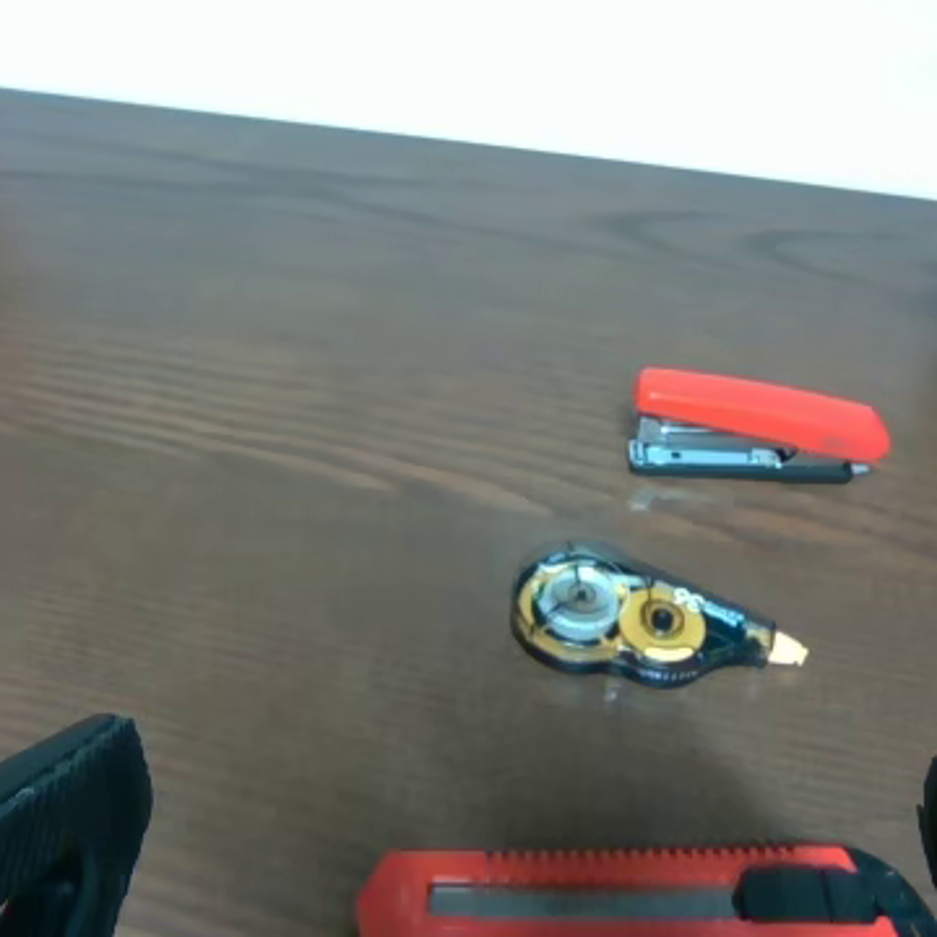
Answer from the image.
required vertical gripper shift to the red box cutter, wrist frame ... 11.9 cm down
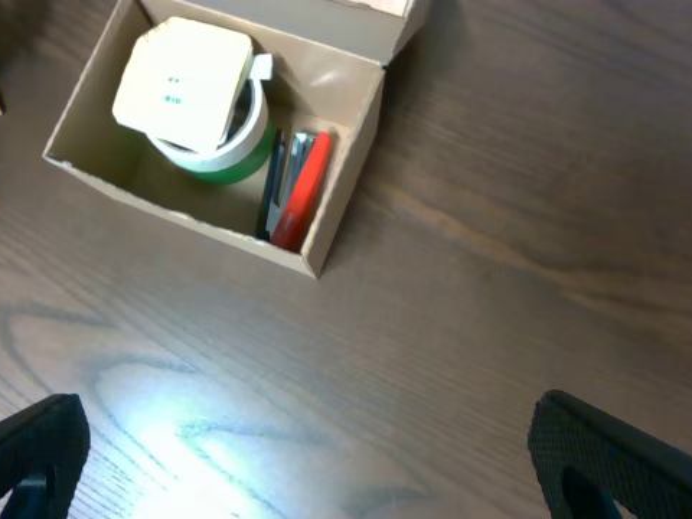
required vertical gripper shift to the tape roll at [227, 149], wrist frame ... 0.6 cm up
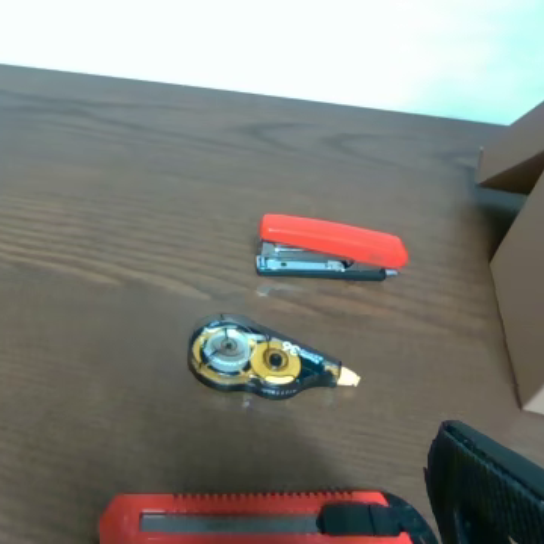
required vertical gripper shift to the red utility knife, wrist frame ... 12.0 cm down
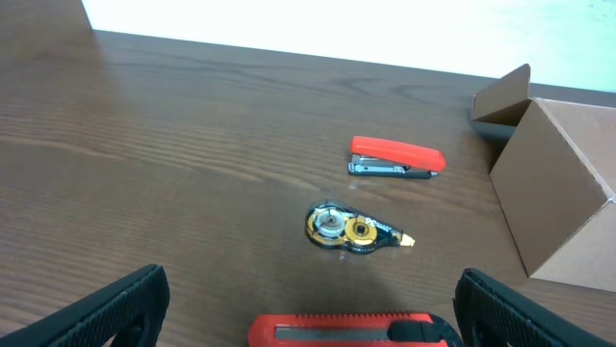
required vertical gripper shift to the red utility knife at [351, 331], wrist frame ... 11.9 cm down
